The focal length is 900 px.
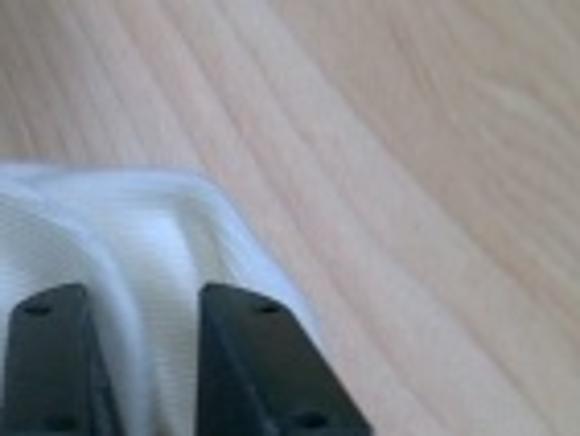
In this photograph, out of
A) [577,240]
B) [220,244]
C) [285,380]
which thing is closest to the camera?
[285,380]

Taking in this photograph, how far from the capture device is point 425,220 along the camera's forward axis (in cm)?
17.6

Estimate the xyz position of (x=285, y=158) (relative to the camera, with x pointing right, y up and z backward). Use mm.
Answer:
(-2, 11, -172)

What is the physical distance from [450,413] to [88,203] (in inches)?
3.24

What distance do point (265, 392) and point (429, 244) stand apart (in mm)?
102

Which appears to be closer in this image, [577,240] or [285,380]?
[285,380]

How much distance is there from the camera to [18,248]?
88 millimetres

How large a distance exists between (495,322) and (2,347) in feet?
0.349

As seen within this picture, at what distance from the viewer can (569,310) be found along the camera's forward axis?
0.177m

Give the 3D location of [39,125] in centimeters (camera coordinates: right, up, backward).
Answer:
(-4.5, 1.7, -15.7)

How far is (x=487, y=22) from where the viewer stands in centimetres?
21.0

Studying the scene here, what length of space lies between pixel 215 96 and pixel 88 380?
0.107 meters

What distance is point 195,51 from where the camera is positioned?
17.8 cm

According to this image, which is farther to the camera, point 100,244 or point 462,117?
point 462,117

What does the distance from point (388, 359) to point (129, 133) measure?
6.0 centimetres

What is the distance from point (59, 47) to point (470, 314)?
8.9 centimetres

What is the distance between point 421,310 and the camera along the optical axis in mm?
165

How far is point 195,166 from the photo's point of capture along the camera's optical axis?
164 mm

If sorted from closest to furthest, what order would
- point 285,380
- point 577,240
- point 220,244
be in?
point 285,380 < point 220,244 < point 577,240

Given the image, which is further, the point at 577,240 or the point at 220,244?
the point at 577,240

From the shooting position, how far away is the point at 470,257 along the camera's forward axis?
0.576 feet

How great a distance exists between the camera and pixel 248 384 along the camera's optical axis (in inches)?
3.03

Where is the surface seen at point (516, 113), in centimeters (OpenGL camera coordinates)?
(4.4, 2.1, -19.9)
